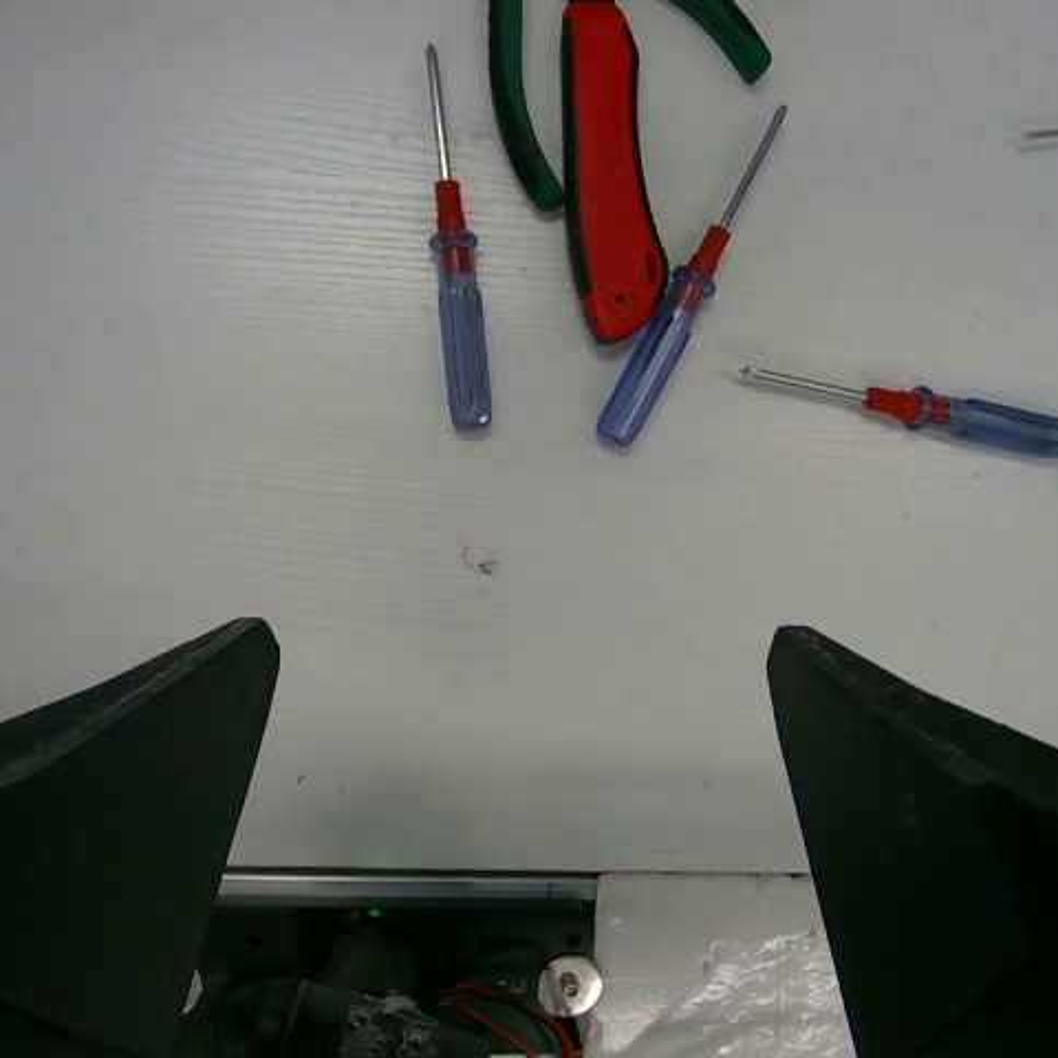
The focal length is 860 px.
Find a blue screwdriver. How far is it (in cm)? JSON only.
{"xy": [452, 287], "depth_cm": 35.2}
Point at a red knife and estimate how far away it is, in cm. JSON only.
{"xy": [602, 166], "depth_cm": 35.1}
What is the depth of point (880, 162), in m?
0.38
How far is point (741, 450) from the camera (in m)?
0.38
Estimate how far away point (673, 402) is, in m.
0.38
